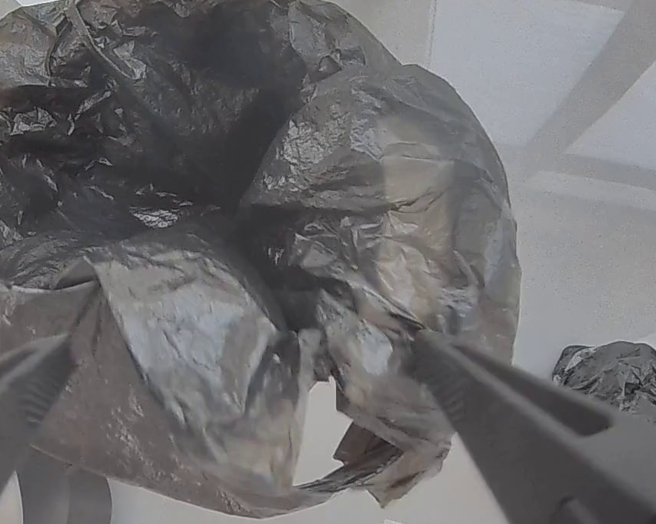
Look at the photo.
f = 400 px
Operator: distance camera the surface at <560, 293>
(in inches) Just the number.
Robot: 13.4
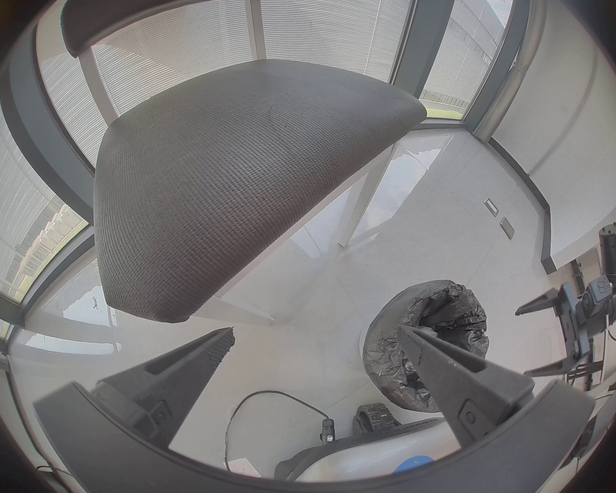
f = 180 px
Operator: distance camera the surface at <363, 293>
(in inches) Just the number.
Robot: 19.8
